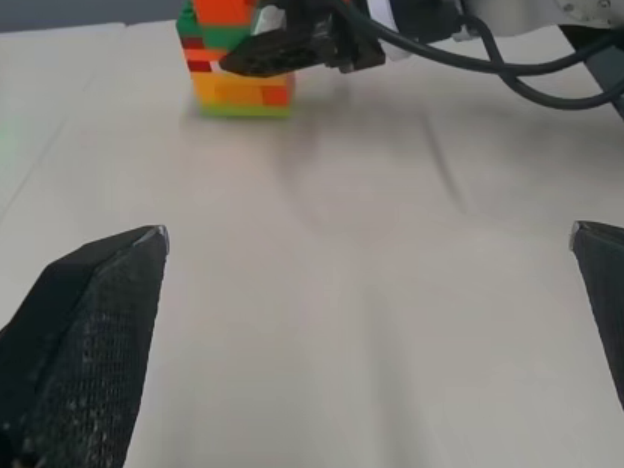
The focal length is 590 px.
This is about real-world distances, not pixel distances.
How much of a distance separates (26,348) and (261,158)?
0.316 metres

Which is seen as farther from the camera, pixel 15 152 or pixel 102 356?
pixel 15 152

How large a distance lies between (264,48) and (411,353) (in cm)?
19.0

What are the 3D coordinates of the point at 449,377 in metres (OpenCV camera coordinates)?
(0.057, 0.059, 0.248)

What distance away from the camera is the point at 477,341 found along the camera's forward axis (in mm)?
258

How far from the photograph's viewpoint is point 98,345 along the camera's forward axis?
75mm

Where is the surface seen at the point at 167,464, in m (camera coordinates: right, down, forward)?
(-0.055, 0.088, 0.233)

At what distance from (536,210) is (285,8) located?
18.3 centimetres

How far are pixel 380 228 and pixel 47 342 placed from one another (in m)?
0.259

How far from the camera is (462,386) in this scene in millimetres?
244

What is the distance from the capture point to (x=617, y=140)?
1.142ft

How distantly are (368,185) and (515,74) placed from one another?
0.100 m

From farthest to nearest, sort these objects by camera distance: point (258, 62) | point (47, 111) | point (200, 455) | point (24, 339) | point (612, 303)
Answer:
point (47, 111) → point (258, 62) → point (200, 455) → point (612, 303) → point (24, 339)

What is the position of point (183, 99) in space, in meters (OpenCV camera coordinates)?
(-0.097, -0.102, 0.446)

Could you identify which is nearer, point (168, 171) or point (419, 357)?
point (419, 357)

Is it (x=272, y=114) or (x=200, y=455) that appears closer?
(x=200, y=455)

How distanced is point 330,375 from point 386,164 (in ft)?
0.481

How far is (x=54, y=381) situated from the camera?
0.064 metres

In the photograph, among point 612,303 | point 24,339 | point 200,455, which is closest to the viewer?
point 24,339

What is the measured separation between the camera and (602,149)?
342 millimetres

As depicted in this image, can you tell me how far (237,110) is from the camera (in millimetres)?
405

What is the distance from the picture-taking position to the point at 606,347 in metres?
0.094

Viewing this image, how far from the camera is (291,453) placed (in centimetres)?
23.1
